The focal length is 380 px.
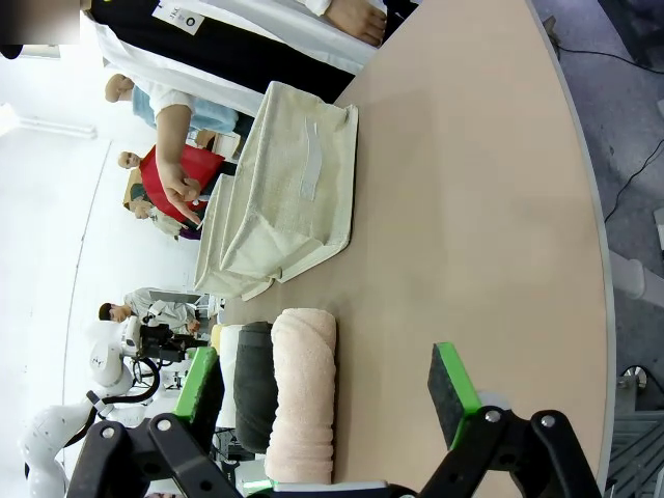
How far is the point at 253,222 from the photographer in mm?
436

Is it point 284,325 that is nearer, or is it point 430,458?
point 430,458

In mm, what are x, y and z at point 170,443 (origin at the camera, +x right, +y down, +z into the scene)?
(-43, 50, 85)

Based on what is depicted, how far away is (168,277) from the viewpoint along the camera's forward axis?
4827 mm

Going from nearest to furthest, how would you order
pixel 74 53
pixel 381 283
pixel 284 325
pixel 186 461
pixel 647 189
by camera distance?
pixel 186 461
pixel 381 283
pixel 284 325
pixel 647 189
pixel 74 53

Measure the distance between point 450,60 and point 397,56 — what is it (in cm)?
12.1

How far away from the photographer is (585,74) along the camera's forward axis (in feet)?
3.285

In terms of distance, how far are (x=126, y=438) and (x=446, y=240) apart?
27.6 centimetres

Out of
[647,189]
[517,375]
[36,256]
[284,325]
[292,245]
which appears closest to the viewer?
[517,375]

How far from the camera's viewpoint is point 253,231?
1.504 feet

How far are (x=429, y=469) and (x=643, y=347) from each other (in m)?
0.868

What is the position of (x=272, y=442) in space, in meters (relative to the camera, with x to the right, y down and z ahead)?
(-0.069, 0.213, 0.394)

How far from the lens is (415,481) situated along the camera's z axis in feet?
0.903

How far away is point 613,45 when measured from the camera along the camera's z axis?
2.894 feet

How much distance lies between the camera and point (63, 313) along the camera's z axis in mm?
4025

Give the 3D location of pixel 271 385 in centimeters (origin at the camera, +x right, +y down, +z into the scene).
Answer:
(-9.3, 19.6, 54.9)

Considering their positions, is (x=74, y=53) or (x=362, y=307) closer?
(x=362, y=307)

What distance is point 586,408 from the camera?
16.5 centimetres

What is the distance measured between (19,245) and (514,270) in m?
5.446

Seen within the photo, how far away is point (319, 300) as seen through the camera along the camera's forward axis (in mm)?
524

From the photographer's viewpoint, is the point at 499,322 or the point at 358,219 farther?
the point at 358,219

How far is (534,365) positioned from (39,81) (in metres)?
5.027

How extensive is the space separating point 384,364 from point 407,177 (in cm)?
18.8
